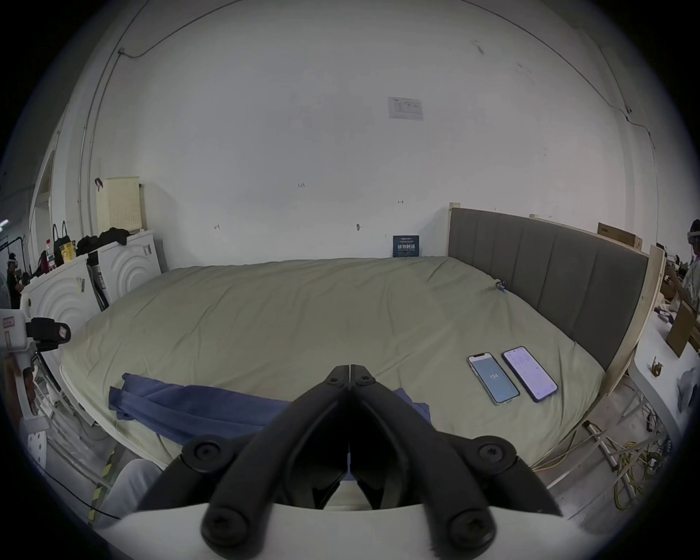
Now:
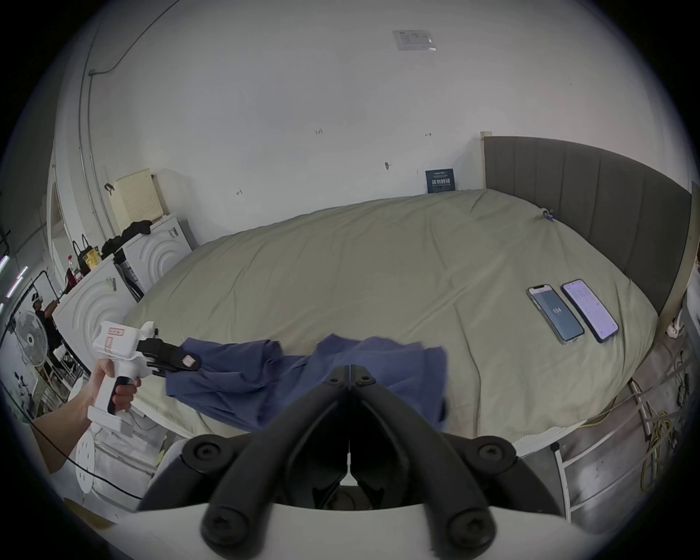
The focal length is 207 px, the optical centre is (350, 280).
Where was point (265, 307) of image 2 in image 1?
[228, 351]
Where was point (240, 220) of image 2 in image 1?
[213, 254]
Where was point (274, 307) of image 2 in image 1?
[236, 352]
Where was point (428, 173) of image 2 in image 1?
[395, 238]
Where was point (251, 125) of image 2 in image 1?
[241, 164]
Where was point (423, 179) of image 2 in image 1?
[390, 243]
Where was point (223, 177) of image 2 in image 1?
[205, 208]
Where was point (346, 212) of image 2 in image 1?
[313, 268]
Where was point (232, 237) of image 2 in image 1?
[203, 269]
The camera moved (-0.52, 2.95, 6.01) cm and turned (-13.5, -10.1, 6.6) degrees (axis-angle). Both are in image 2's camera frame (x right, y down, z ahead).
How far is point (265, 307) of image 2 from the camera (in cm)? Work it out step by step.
Match in image 1: (228, 351)
Lens distortion: too large to triangulate
Estimated depth ≈ 46.9 cm
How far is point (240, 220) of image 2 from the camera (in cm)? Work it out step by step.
Match in image 1: (213, 254)
Lens distortion: too large to triangulate
Estimated depth ≈ 132.2 cm
